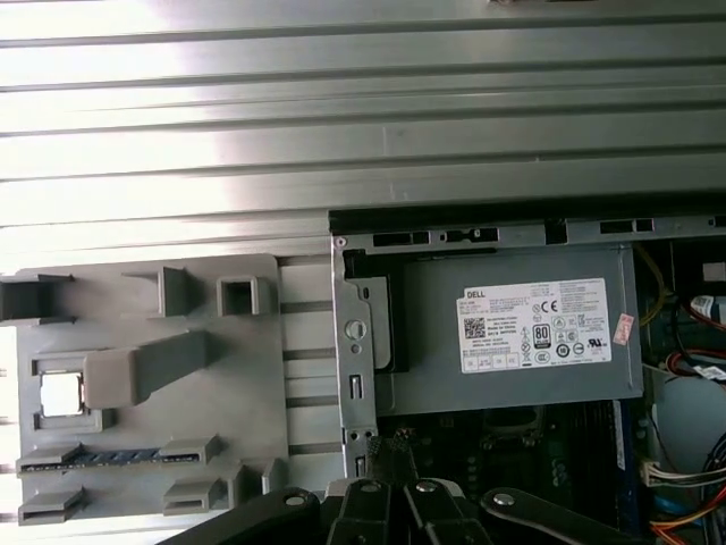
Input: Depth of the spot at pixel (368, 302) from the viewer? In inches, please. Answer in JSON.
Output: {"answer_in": 8.4}
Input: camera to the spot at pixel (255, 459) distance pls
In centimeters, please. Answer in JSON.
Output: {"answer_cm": 37.1}
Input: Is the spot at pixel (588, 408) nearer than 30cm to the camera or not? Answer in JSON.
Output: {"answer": false}
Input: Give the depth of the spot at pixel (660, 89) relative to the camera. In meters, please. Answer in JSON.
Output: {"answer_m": 0.394}
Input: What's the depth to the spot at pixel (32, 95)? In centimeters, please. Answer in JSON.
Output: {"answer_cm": 38.3}
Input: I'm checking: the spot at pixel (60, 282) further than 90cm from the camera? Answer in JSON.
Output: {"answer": false}
